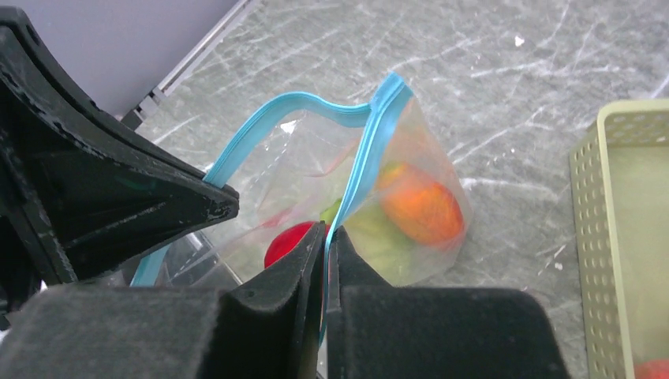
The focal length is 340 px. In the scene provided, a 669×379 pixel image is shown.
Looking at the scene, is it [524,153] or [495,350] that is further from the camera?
[524,153]

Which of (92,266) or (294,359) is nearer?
(294,359)

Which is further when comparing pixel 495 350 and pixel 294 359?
pixel 294 359

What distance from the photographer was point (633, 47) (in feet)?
1.223

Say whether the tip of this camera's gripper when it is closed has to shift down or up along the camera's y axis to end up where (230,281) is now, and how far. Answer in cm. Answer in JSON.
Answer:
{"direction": "down", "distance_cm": 9.4}

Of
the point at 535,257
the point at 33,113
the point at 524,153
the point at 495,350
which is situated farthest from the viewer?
the point at 524,153

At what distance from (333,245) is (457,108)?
1.103 ft

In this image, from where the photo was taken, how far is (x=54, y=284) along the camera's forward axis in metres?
0.137

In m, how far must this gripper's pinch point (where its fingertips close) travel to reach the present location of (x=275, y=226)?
0.274

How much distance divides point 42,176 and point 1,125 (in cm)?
2.4

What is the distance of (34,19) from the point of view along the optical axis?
1.261 ft

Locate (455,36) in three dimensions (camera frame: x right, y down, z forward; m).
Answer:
(0.142, -0.186, 0.419)

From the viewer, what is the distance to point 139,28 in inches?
18.51

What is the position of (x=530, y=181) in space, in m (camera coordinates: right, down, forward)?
(0.204, -0.007, 0.365)

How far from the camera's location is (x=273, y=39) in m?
0.476

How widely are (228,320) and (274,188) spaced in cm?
40.2

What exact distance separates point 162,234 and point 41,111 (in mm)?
80

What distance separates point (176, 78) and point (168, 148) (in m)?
0.128

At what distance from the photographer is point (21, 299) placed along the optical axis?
12.5 cm

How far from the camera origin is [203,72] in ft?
1.609

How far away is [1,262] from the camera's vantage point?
120mm

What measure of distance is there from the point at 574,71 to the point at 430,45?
0.539 feet

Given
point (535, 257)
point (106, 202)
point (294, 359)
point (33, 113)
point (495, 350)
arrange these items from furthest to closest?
1. point (535, 257)
2. point (106, 202)
3. point (33, 113)
4. point (294, 359)
5. point (495, 350)

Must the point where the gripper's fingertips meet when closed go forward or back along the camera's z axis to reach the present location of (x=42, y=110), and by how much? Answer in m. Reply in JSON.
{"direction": "back", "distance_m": 0.043}

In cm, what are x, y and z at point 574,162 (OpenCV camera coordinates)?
(23.7, -2.6, 34.3)

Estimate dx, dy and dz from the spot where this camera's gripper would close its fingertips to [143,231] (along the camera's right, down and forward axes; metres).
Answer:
(-0.089, 0.002, 0.013)

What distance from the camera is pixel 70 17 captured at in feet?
1.332
